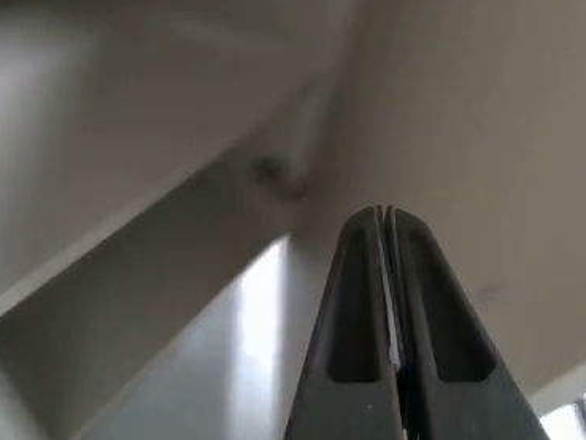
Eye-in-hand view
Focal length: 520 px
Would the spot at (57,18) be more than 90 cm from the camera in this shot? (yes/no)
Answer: No
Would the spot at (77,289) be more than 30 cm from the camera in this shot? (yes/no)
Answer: Yes
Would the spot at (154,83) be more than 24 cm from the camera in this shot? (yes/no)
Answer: Yes
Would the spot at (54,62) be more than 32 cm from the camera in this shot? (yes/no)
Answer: Yes
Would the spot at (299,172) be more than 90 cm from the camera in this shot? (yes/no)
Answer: No
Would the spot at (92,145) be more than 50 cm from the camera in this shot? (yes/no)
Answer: No
